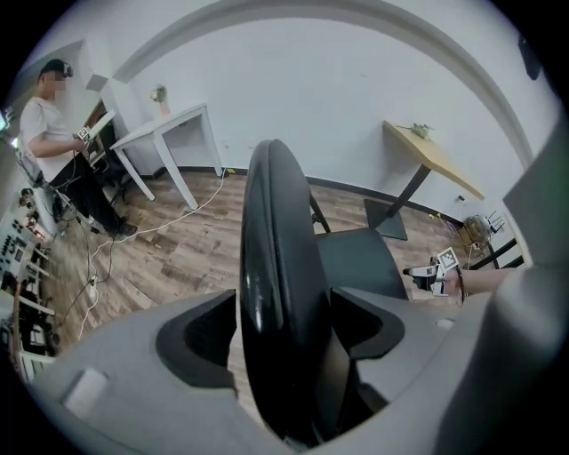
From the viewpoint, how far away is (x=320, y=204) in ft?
3.823

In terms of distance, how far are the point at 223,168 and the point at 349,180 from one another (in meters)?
1.345

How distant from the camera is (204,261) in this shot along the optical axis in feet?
2.792

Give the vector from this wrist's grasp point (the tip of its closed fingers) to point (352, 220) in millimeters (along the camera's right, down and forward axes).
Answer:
(577, -91, 964)

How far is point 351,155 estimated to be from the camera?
3.238 ft

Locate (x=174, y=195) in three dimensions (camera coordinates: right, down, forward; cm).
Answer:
(-121.4, -32.6, 123.4)

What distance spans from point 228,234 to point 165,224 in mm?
695

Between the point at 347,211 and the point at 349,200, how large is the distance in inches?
6.46

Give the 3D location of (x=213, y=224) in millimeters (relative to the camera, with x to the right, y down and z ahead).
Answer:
(-575, -7, 1028)

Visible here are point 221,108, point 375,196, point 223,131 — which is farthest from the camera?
point 375,196

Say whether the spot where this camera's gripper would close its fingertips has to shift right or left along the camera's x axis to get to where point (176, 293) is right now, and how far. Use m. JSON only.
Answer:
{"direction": "left", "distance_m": 0.737}

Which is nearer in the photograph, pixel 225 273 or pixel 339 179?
pixel 225 273

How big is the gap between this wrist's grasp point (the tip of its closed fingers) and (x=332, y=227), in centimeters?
99.4

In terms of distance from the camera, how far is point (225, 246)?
0.922 metres

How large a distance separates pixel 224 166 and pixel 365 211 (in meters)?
1.532

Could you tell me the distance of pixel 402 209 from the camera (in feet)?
3.854

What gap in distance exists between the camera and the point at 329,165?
112.0 centimetres

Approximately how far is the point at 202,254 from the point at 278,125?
115.0 centimetres

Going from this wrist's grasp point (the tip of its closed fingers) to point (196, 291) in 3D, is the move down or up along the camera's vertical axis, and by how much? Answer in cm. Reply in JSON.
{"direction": "down", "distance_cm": 37.8}

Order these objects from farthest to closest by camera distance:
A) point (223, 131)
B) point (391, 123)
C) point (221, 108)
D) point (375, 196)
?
point (375, 196) > point (223, 131) > point (221, 108) > point (391, 123)

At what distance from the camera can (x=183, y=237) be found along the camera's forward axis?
0.952 meters

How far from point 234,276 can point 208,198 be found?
82.3 centimetres

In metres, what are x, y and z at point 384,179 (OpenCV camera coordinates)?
(0.954, -0.431, 1.065)

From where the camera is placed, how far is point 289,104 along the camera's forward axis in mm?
775

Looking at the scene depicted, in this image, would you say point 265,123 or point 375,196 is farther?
point 375,196

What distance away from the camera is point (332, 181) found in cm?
123.4
